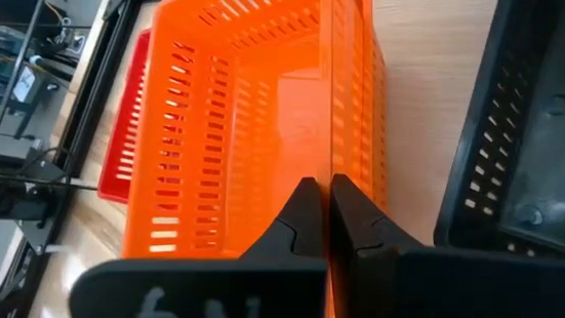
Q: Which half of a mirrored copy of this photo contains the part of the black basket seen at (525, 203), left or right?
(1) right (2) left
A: (2) left
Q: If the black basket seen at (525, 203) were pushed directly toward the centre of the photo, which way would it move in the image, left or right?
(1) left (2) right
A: (1) left
